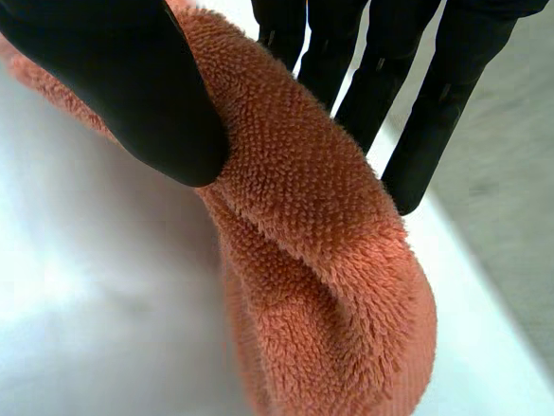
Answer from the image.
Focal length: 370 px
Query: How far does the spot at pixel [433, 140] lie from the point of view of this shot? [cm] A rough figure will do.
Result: It's roughly 13 cm from the lens.
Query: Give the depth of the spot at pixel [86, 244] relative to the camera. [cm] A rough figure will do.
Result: 23 cm from the camera.
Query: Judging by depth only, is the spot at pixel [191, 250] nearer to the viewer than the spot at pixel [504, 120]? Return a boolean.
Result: True
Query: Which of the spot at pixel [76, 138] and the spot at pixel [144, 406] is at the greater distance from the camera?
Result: The spot at pixel [76, 138] is further.
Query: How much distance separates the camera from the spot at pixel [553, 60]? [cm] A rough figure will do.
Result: 47 cm or so.
